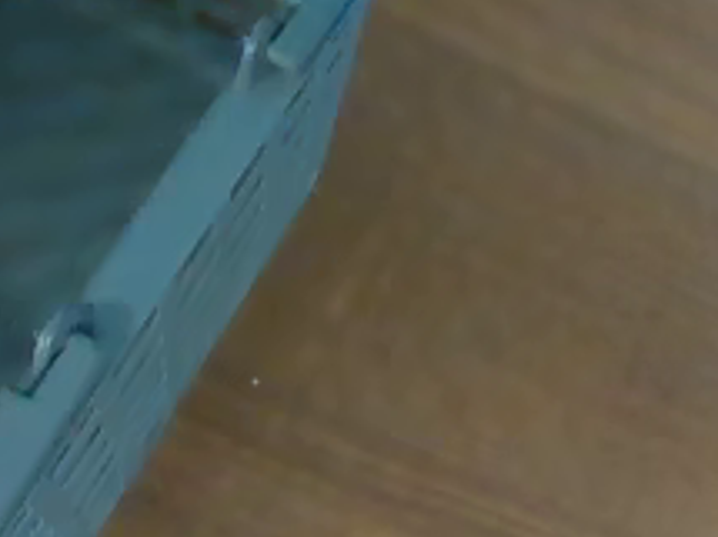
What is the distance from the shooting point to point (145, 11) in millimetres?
632

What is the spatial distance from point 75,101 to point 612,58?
30.4cm

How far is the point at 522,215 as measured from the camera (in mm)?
620

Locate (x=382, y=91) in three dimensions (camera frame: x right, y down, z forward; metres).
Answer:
(0.017, -0.100, 0.648)

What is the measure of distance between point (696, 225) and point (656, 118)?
7.3 cm

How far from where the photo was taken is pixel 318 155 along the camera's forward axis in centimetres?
53.2

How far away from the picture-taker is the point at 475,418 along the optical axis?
56.9cm

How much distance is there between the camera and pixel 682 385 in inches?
22.92

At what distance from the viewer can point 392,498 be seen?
54.9cm

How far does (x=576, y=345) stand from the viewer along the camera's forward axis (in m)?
0.589

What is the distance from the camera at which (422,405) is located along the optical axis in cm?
57.0

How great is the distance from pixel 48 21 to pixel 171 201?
1.174 ft

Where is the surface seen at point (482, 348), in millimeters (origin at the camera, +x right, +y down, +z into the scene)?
(67, 43, 586)

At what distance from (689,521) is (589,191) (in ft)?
0.659

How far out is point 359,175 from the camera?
0.625 metres

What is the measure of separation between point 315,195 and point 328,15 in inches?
11.72

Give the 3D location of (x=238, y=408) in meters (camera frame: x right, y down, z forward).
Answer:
(-0.057, 0.071, 0.565)
